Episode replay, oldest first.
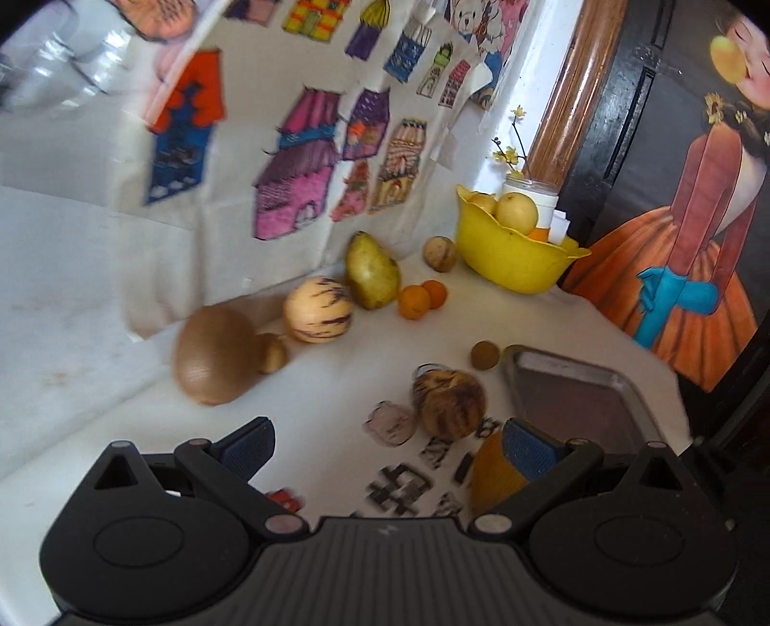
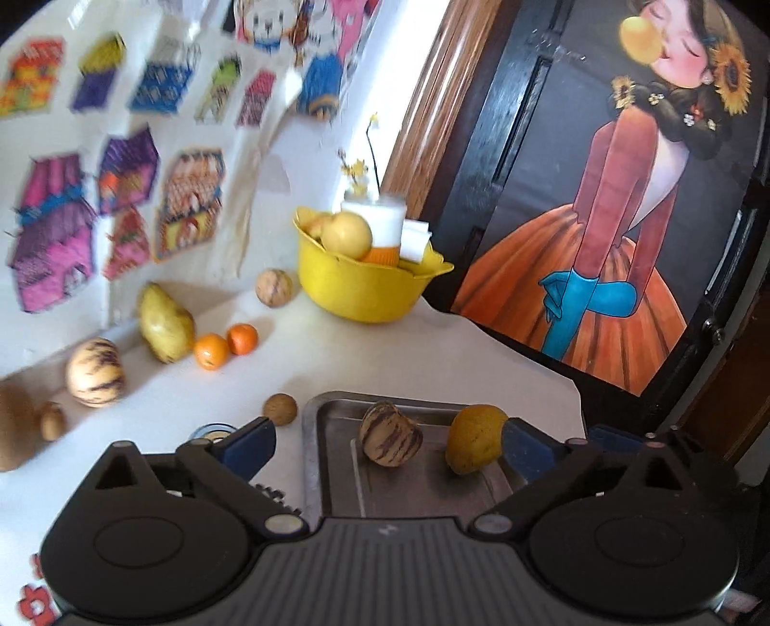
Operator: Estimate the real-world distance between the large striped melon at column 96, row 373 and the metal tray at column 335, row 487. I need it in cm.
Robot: 19.8 centimeters
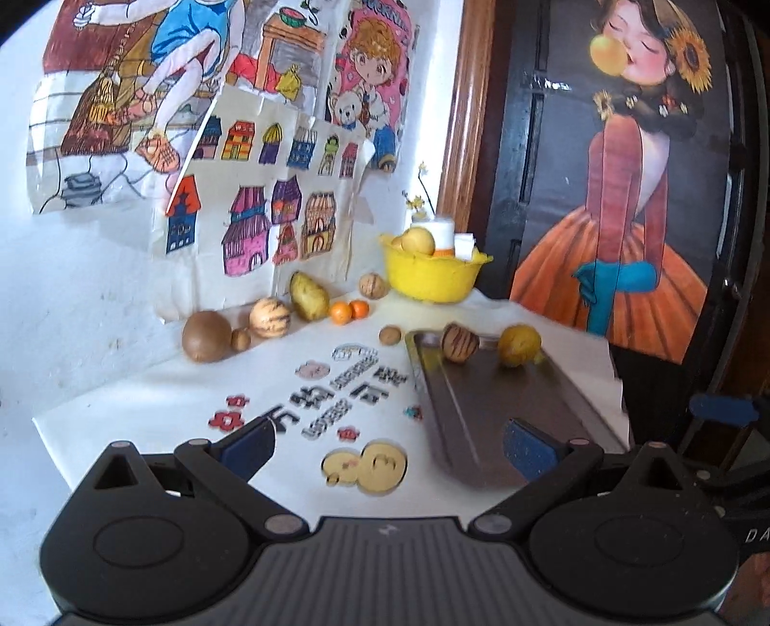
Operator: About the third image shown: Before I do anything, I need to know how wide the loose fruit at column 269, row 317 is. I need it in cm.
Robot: 5.3 centimeters
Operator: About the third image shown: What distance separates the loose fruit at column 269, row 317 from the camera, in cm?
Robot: 41.3 centimeters
